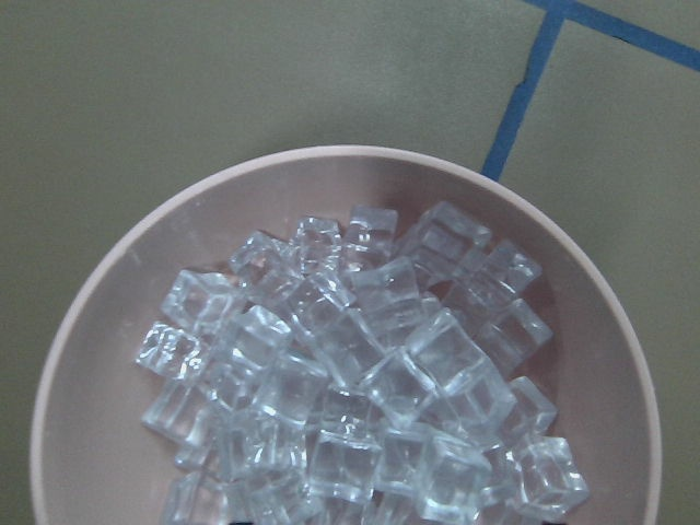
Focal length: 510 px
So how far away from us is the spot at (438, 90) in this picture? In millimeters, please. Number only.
259
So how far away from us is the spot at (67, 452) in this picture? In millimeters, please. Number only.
173
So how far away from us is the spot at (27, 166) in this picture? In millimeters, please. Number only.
262
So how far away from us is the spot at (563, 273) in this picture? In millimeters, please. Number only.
174
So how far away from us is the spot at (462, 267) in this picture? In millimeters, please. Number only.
197
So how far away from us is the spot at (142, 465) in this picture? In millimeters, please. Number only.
210
